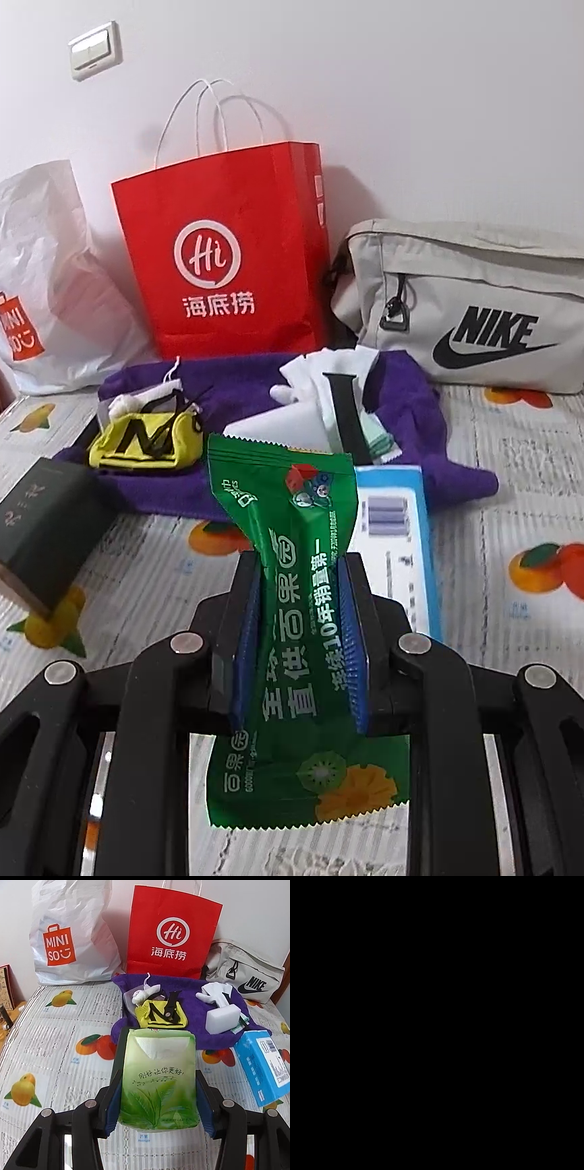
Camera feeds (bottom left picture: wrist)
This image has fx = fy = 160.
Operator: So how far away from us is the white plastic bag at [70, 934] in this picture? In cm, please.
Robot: Close to 26.5 centimetres.
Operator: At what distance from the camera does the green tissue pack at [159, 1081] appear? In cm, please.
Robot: The camera is 9.9 centimetres from the green tissue pack at [159, 1081].
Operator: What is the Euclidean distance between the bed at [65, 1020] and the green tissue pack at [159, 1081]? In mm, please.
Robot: About 285 millimetres, straight-line.
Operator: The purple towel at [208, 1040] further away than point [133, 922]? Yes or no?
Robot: No
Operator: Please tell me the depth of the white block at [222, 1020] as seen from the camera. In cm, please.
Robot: That's 30.1 centimetres.
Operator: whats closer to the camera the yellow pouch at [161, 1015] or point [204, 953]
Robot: The closer one is the yellow pouch at [161, 1015].
